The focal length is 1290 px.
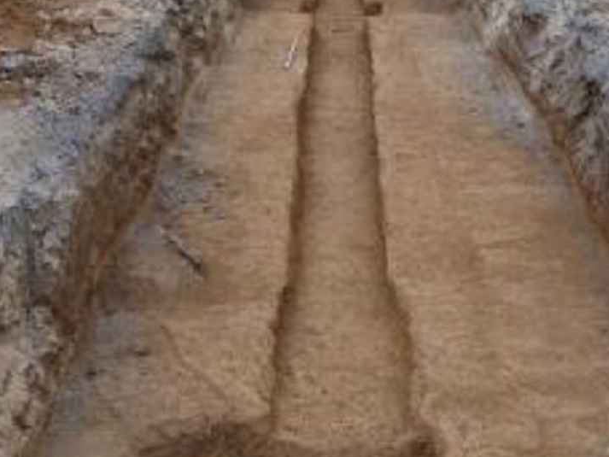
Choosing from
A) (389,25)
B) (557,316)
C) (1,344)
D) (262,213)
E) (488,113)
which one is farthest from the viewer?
(389,25)

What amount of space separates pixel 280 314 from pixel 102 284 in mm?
1050

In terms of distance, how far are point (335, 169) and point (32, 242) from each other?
4120 millimetres

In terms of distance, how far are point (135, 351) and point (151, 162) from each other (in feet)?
8.38

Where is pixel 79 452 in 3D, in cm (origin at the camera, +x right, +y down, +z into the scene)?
(-104, 103, 620)

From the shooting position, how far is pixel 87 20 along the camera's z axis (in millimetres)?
10045

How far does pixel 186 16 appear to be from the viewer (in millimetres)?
11580

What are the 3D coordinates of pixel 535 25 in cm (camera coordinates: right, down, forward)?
(199, -176, 1103)

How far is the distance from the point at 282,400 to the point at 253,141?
12.8 feet

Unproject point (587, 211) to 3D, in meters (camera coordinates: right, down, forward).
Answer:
(1.93, -0.11, 8.71)

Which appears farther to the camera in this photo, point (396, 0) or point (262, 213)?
point (396, 0)

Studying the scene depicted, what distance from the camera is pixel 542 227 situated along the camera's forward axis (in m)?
8.60

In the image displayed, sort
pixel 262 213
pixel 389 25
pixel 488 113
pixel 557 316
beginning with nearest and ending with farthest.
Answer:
pixel 557 316 → pixel 262 213 → pixel 488 113 → pixel 389 25

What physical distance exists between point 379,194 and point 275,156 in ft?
3.33

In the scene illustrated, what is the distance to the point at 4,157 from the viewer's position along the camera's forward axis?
710cm

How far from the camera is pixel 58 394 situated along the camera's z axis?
655cm

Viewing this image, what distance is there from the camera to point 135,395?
6.69m

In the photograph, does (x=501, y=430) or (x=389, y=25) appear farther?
(x=389, y=25)

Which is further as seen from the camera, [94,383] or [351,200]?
[351,200]

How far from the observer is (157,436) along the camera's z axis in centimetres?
635

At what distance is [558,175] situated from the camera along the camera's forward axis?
9535 mm

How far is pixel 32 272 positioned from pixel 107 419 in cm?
81

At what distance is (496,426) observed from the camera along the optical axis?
6.33m
